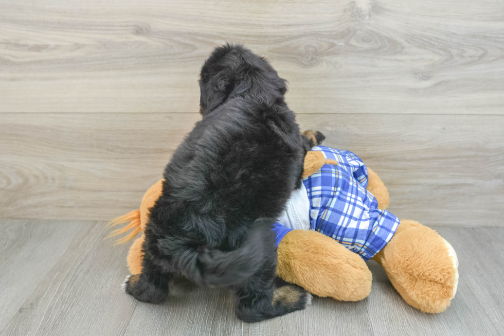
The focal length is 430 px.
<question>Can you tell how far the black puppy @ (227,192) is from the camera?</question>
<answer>It's roughly 52.5 cm from the lens.</answer>
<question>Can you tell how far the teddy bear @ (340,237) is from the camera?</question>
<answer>It's roughly 62.2 cm from the lens.</answer>
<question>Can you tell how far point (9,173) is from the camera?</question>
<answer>It's roughly 81.7 cm from the lens.</answer>
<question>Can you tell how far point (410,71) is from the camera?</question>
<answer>It's roughly 72.7 cm from the lens.</answer>
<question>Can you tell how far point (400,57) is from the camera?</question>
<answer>It's roughly 72.0 cm from the lens.</answer>
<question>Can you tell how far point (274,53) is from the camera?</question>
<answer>It's roughly 72.3 cm from the lens.</answer>
